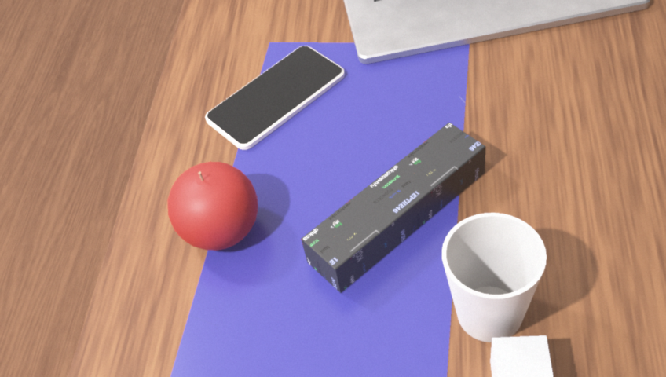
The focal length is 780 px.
Q1. Estimate how far from the lens the phone near [274, 96] is. (in centimetres)
A1. Maybe 84.5 cm.

Q2. The point at [166, 90] and the cup near [492, 269]: which one is nearer to the camera?
A2. The cup near [492, 269] is the nearer one.

Q3. Need the farther of the point at [128, 144] and the box near [393, 206] from the camera.
A3. The point at [128, 144] is further.

Q4. Relative to the camera, is the point at [405, 181] nearer than the point at [497, 8]?
A4. Yes

Q5. Depth of the point at [422, 149] from the viewer in centimetres?
A5. That's 73.0 cm.

